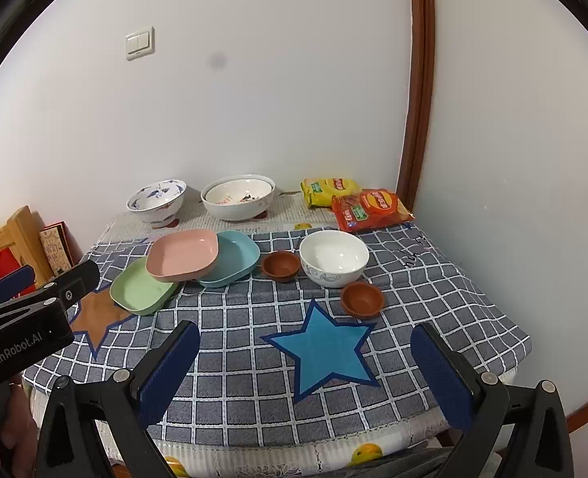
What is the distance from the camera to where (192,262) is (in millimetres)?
441

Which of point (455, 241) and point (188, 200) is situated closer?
point (455, 241)

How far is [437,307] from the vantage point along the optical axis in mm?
377

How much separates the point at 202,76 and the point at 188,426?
752mm

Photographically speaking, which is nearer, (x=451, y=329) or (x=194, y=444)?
(x=194, y=444)

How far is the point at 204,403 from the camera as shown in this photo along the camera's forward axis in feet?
0.844

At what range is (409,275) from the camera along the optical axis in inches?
17.24

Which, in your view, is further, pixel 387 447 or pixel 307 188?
pixel 307 188

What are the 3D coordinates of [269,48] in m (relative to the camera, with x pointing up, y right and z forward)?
(0.513, -0.072, 0.522)

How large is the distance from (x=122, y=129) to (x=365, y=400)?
86.5cm

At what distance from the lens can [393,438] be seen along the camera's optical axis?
0.211m

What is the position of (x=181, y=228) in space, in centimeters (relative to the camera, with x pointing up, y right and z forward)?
(2.9, -29.0, 59.9)

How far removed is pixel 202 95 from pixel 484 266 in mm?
862

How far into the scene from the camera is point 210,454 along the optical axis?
0.200 meters

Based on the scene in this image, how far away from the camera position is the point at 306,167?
73.6 cm

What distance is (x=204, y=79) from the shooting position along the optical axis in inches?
21.39

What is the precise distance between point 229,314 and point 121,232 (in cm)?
46.8

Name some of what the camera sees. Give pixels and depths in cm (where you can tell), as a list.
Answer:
- large white bowl (238,198)
- blue-patterned bowl (156,200)
- pink plate (183,255): 45.8 cm
- teal plate (236,260): 49.3 cm
- green plate (140,290): 41.6 cm
